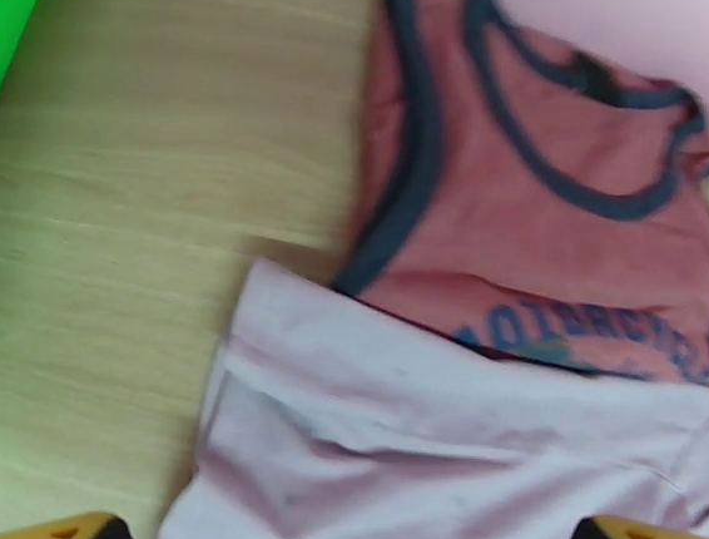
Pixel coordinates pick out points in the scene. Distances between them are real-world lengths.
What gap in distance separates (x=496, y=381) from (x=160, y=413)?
0.598ft

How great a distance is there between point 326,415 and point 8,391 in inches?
6.69

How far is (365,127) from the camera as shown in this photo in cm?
29.4

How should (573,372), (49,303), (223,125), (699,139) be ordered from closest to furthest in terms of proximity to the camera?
(49,303) < (223,125) < (573,372) < (699,139)

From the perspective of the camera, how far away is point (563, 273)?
28.9 cm

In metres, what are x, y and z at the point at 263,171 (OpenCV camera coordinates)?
(-0.048, -0.053, 0.277)

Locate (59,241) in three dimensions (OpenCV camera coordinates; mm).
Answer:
(-154, -16, 242)

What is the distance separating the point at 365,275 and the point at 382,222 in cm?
2.8

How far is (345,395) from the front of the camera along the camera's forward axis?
265mm

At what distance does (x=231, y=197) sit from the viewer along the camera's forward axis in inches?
10.61

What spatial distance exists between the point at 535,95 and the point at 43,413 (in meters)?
0.345

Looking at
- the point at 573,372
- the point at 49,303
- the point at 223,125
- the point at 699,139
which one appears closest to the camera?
the point at 49,303

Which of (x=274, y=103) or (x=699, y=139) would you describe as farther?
(x=699, y=139)

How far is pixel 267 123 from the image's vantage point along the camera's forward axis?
0.927ft

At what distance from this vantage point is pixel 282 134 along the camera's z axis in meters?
0.284

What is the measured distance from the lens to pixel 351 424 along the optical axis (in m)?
0.262

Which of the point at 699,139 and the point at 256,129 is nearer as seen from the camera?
the point at 256,129

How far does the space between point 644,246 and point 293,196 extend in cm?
22.5

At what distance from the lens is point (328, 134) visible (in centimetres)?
29.0

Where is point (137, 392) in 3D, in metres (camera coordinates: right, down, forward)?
(-0.107, 0.060, 0.239)

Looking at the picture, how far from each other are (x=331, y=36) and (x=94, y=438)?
26.6 cm

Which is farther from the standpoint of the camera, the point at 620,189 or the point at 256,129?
the point at 620,189

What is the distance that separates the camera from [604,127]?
32.1cm
